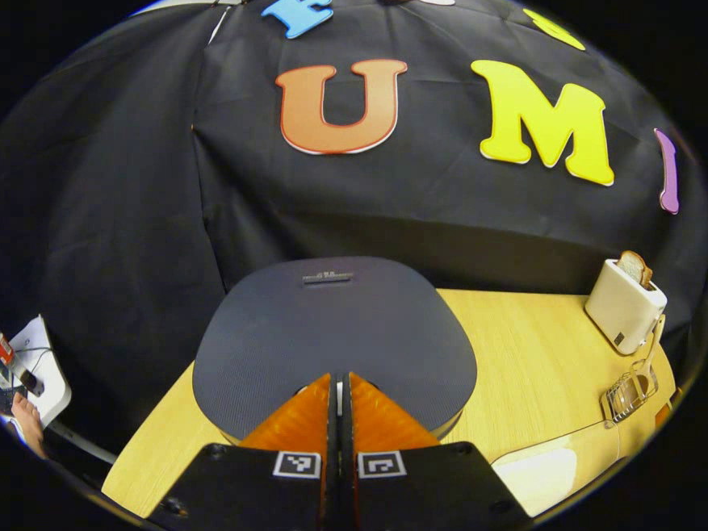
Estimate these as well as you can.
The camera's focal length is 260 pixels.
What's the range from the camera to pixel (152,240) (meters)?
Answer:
0.541
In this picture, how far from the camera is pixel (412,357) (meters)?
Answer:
0.160
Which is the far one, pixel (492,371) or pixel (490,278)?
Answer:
pixel (490,278)
